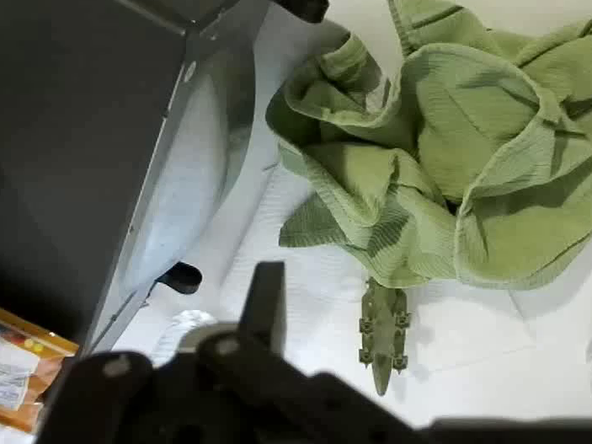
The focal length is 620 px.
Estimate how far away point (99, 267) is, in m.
0.39
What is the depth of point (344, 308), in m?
0.63
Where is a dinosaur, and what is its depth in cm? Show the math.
Location: (384, 331)
Edge pixels: (361, 336), (405, 338)
Apparent size = sqrt((405 - 361)**2 + (338 - 336)**2) = 44 px
Real size ~ 4.4 cm
Depth = focal length * real size / apparent size = 620 * 4.4 / 44 = 62.0 cm
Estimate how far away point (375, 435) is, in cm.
8.5
